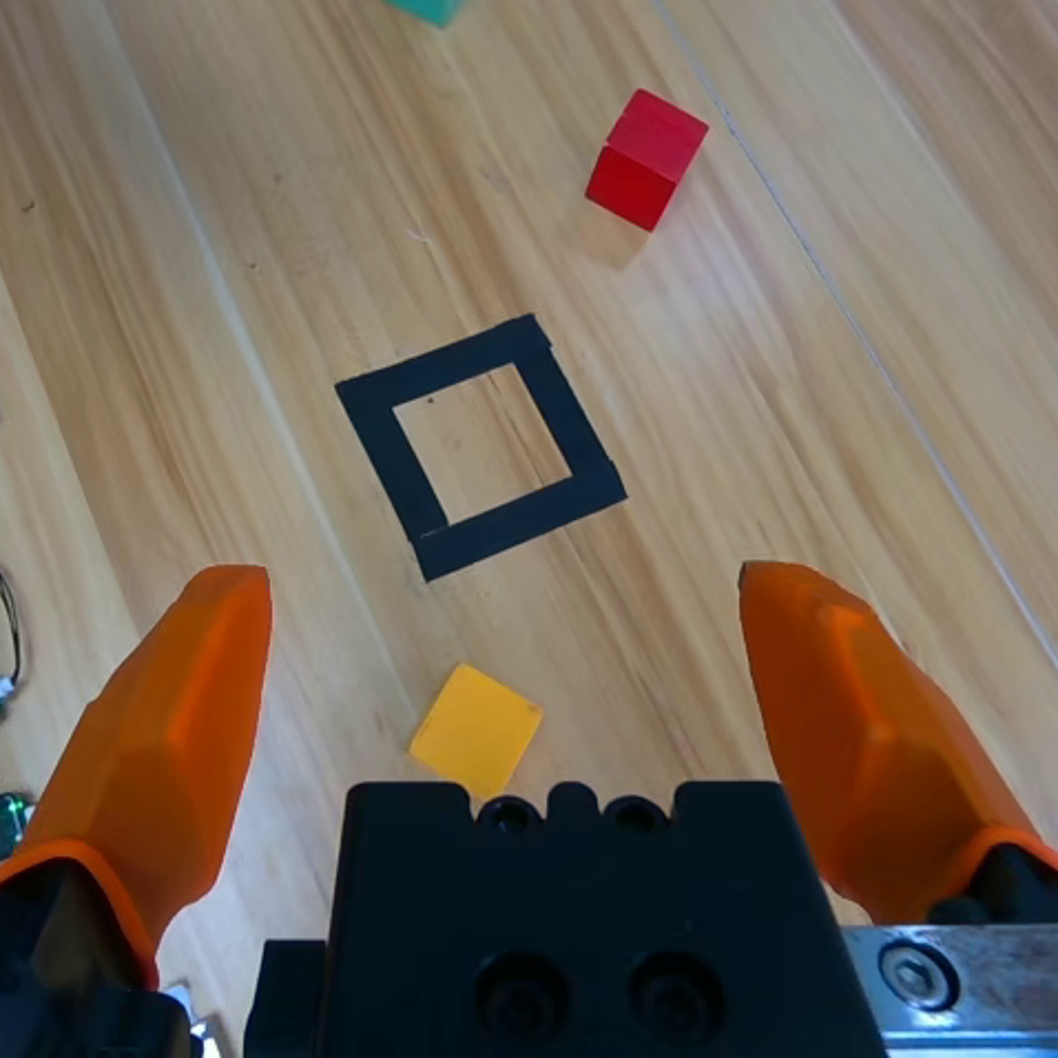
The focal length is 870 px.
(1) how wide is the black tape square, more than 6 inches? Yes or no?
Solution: no
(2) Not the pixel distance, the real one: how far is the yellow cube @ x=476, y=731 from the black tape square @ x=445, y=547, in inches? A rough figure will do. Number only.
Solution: 4
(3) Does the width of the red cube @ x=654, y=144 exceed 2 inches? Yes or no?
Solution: no
